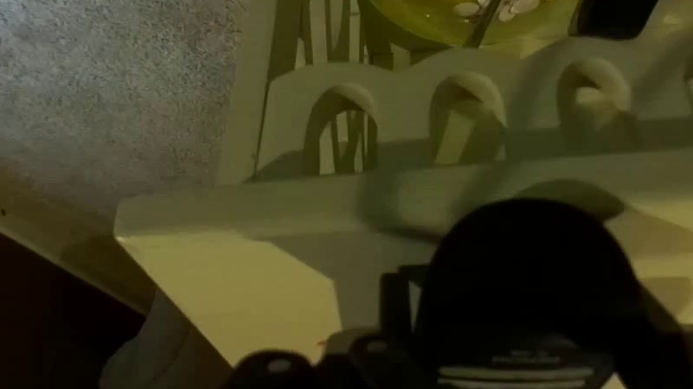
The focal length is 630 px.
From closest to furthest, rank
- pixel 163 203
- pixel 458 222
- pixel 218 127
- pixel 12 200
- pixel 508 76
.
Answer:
1. pixel 458 222
2. pixel 163 203
3. pixel 508 76
4. pixel 218 127
5. pixel 12 200

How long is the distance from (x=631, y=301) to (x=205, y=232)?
0.10m

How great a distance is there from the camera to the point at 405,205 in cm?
15.1

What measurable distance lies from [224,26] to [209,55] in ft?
0.35

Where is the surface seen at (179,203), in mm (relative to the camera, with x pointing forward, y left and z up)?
(164, 42, -3)

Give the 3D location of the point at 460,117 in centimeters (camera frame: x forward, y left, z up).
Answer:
(20.8, -3.8, 2.5)

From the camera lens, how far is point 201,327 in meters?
0.20

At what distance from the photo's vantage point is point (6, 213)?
2.22 meters

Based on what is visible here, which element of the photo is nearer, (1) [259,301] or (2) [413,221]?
(2) [413,221]

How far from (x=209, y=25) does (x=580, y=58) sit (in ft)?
4.78

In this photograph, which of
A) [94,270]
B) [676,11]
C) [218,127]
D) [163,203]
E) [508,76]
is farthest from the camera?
[94,270]

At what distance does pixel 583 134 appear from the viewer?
0.18 m

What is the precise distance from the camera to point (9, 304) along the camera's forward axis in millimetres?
2106

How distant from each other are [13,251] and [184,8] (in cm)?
117.4

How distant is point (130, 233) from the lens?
16.3 centimetres

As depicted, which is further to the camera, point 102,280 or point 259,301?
point 102,280

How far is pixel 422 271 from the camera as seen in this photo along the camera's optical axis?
6.45 inches

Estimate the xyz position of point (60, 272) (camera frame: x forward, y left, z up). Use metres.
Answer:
(2.316, 1.008, -0.282)

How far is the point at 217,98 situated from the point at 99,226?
0.83 m

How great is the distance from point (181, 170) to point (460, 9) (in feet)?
5.34

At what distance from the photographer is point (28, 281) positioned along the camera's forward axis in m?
2.19

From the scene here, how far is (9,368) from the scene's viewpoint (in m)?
2.01

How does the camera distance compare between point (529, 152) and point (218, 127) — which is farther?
point (218, 127)
